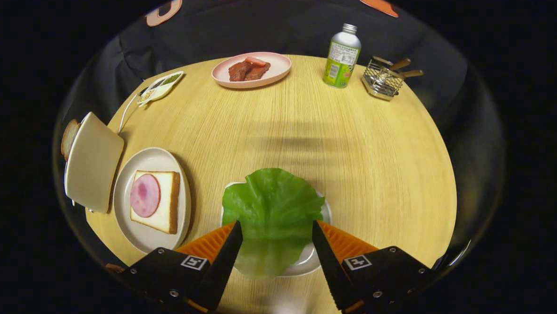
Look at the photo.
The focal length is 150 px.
Q1. Which is the far one, the surface at column 250, row 91 or the round wooden table at column 374, row 176? Return JSON.
A1. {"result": "surface at column 250, row 91"}

Q2. What is the distance between the camera and the surface at column 383, row 123, in inches? Return JSON.
A2. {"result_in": 10.5}

Q3. Compute the norm of the vector from the round wooden table at column 374, row 176 to the surface at column 339, row 266. Measure in inches. Return JSON.
A3. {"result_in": 7.6}

Q4. Depth estimate for the surface at column 198, row 165, please. Measure in inches. Return JSON.
A4. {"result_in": 9.0}

Q5. How far away from the viewer does the surface at column 332, row 249 sit, in inches? Return JSON.
A5. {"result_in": 3.4}

Q6. dist the surface at column 198, row 165 to the surface at column 383, row 123, in inches? Return JSON.
A6. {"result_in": 14.5}

Q7. Find the distance between the surface at column 173, row 128 and the surface at column 332, row 249. Measure in inches. Return JSON.
A7. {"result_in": 14.0}

Q8. Depth of the surface at column 173, row 128 from the viewer, in inches? Return JSON.
A8. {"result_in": 10.7}

